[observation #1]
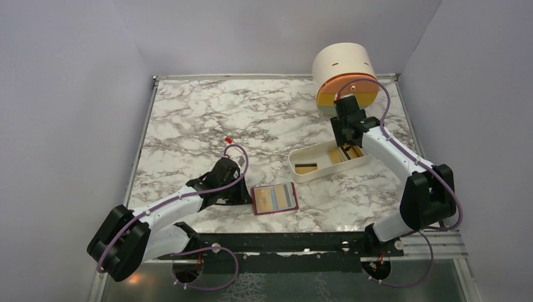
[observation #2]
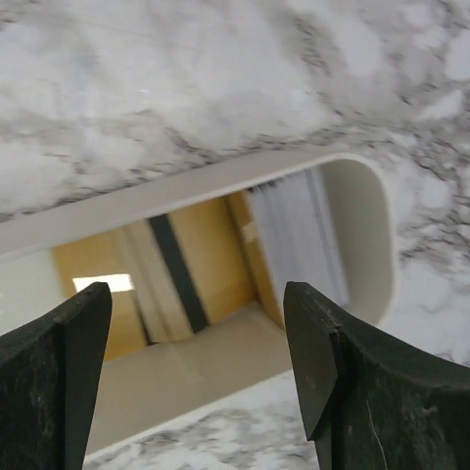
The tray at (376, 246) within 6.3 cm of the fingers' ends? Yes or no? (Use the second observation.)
no
